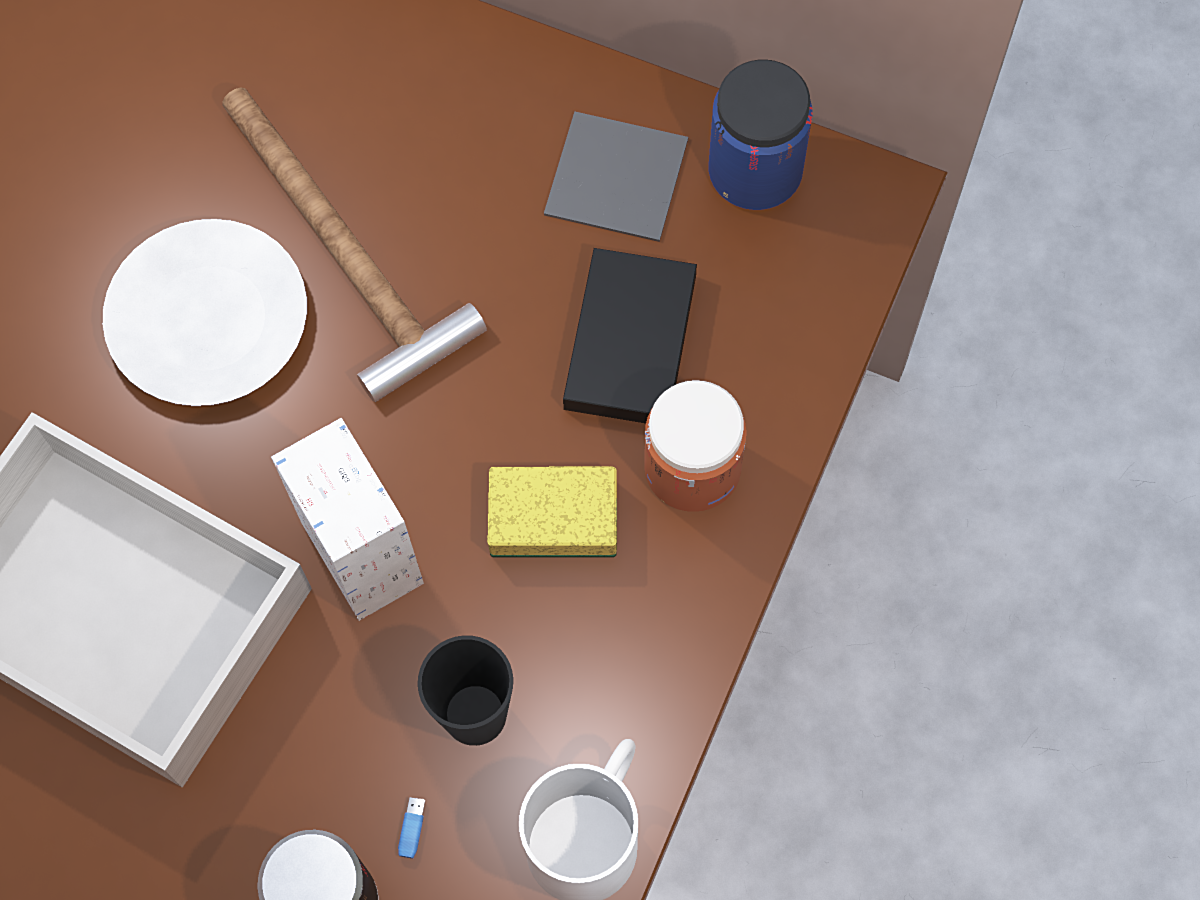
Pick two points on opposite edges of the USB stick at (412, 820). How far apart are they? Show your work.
Actual size ≈ 4.4 cm
Edge pixels: (406, 856), (417, 798)
Size in the image = √((417 - 406)² + (856 - 798)²) = 59 px
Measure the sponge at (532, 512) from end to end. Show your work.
Actual size ≈ 10.1 cm
Edge pixels: (488, 512), (616, 512)
Size in the image = 616 - 488 = 128 px
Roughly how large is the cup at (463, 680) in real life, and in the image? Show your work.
Actual size ≈ 7.6 cm
Edge pixels: (432, 649), (505, 722)
Size in the image = √((505 - 432)² + (722 - 649)²) = 103 px
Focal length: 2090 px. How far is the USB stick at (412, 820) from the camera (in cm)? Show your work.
Depth = focal length · actual size / size in the image = 2090 · 4.4 / 59 = 155.9 cm
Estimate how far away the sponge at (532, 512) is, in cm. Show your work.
Depth = focal length · actual size / size in the image = 2090 · 10.1 / 128 = 164.9 cm
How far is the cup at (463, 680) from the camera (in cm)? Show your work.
Depth = focal length · actual size / size in the image = 2090 · 7.6 / 103 = 154.2 cm
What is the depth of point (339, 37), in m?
1.83
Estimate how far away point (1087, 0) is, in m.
2.55
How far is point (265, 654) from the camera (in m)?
1.63
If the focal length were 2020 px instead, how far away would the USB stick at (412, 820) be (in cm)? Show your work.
Depth = focal length · actual size / size in the image = 2020 · 4.4 / 59 = 150.6 cm
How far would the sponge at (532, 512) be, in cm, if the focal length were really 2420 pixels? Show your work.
Depth = focal length · actual size / size in the image = 2420 · 10.1 / 128 = 191.0 cm
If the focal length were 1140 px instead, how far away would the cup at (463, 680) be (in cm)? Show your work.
Depth = focal length · actual size / size in the image = 1140 · 7.6 / 103 = 84.1 cm
